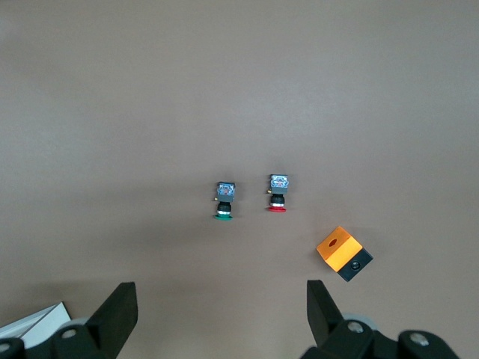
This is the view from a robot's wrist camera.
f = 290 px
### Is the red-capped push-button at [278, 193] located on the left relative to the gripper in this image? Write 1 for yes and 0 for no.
0

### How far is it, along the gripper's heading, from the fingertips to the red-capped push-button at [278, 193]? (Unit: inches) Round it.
About 17 in.

